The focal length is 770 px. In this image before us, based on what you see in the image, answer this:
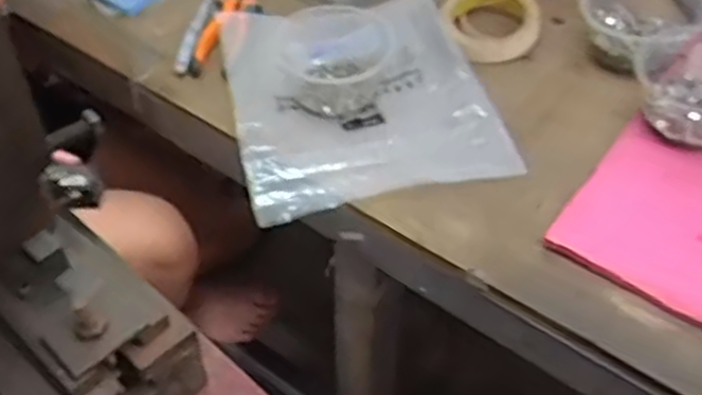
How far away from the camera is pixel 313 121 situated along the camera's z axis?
2.401 feet

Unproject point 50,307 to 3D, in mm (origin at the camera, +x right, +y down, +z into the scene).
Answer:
(-207, 76, 521)

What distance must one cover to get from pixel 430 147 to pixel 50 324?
14.22 inches

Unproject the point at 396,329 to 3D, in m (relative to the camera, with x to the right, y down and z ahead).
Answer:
(0.075, 0.222, 1.319)

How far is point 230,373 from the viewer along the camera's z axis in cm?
59.7

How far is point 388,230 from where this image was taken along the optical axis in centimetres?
65.8

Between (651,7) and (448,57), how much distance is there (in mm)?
232

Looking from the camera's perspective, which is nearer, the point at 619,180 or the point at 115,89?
the point at 619,180

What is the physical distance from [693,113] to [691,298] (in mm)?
176

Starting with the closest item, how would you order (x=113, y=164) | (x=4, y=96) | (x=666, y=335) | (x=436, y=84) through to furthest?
(x=4, y=96)
(x=666, y=335)
(x=436, y=84)
(x=113, y=164)

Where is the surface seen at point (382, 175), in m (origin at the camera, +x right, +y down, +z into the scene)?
(0.027, -0.020, 0.689)

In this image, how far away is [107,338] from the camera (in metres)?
0.51

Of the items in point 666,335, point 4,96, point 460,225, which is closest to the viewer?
point 4,96

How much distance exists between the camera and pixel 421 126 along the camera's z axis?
719mm

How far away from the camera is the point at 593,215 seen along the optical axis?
2.070ft

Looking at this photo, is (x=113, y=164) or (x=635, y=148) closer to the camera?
(x=635, y=148)

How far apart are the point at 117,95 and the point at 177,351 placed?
35.9cm

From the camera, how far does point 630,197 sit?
2.120 ft

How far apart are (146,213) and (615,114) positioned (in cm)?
49.0

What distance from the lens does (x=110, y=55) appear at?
2.592ft

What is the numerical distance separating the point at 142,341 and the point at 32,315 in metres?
0.08

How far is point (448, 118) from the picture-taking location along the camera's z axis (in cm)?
72.4

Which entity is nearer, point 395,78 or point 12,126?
point 12,126
